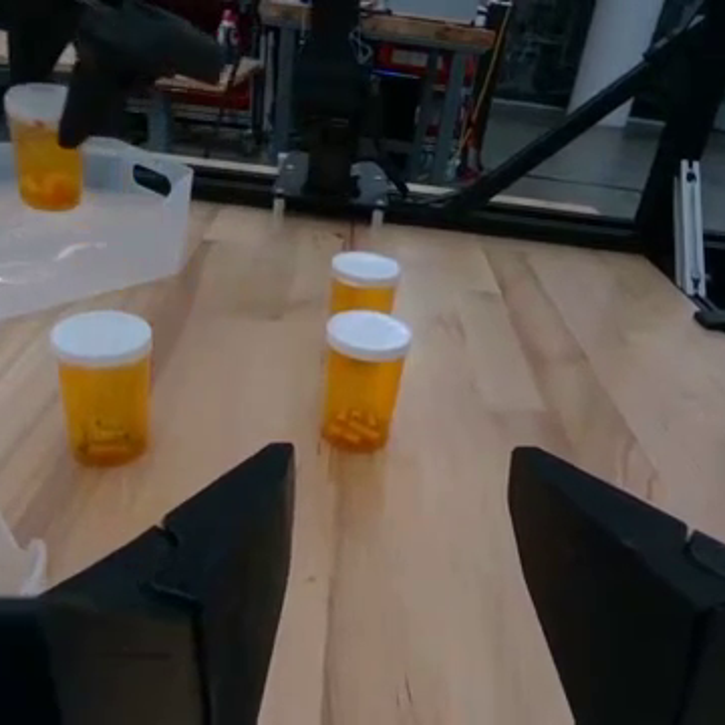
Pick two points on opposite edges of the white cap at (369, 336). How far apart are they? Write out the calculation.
True size ~ 4.3 cm
Edge pixels: (327, 336), (411, 336)
Size in pixels = 411 - 327 = 84 px
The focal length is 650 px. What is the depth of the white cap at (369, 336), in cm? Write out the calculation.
Depth = focal length * true size / size in pixels = 650 * 4.3 / 84 = 33.3 cm
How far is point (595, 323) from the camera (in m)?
0.549
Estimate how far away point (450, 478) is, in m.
0.348
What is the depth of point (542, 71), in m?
4.340
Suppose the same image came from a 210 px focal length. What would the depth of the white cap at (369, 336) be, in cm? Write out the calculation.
Depth = focal length * true size / size in pixels = 210 * 4.3 / 84 = 10.8 cm
